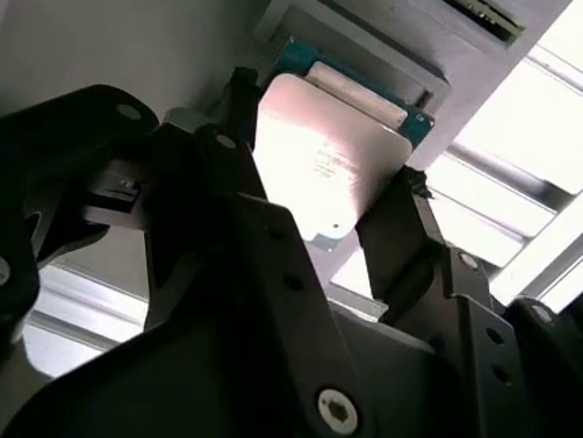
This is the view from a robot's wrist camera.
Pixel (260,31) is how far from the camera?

145 mm

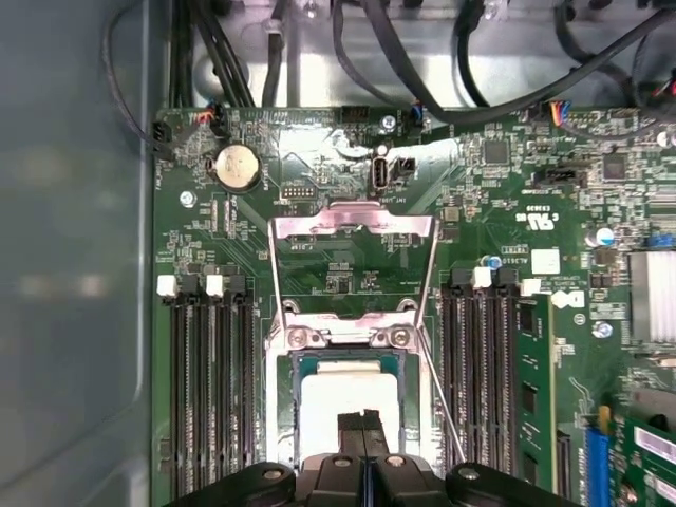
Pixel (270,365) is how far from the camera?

191 mm

